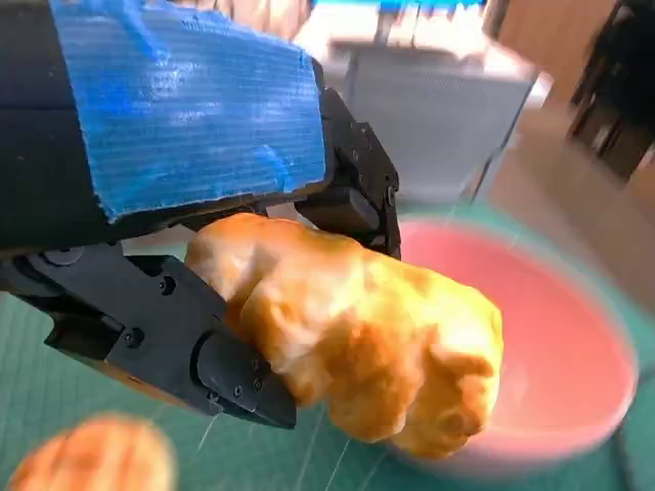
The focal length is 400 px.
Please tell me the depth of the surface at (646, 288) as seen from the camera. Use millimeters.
1624 millimeters

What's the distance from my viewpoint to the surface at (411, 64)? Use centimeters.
98 centimeters

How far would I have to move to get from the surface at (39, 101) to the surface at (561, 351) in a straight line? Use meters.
0.32 meters

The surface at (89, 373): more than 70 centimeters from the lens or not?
no

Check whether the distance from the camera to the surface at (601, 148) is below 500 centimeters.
yes

